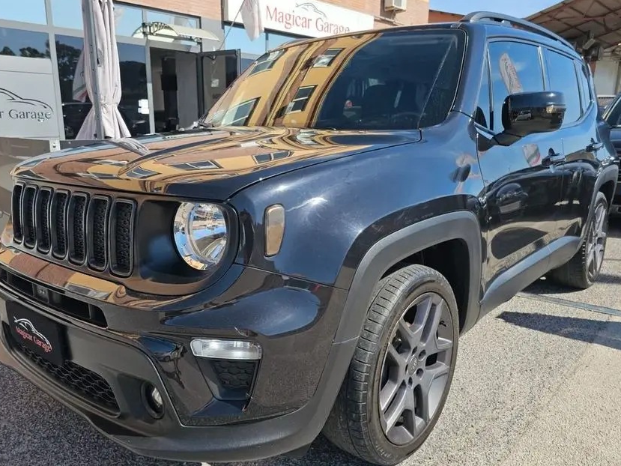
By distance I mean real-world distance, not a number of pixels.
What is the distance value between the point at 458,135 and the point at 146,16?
32.8ft

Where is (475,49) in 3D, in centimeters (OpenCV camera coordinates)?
(81, -91, 280)

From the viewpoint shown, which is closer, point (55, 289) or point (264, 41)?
point (55, 289)

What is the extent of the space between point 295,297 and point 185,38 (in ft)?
36.2

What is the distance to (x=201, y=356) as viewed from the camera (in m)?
1.63

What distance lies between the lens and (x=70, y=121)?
1010cm

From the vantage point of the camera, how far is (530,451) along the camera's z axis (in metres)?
2.38

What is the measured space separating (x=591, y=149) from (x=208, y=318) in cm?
351

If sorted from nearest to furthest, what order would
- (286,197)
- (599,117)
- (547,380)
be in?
(286,197) < (547,380) < (599,117)

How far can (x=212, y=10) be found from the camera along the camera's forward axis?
39.3 ft

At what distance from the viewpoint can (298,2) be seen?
13.7 m

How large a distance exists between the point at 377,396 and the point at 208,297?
0.79 meters

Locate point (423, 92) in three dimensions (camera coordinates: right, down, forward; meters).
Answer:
(0.54, -0.67, 2.71)

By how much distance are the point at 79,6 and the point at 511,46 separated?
8.97 meters

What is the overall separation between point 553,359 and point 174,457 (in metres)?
2.48

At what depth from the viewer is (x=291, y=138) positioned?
241cm

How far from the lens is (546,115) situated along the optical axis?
2615 mm

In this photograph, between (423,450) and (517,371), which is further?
(517,371)

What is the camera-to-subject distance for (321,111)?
2.88 meters

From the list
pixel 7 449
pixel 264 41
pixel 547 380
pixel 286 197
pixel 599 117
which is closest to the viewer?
pixel 286 197

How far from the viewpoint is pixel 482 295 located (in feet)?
8.85

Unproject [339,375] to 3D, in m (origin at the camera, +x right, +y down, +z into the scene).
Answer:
(0.10, 0.48, 1.86)

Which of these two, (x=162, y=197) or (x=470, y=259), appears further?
(x=470, y=259)
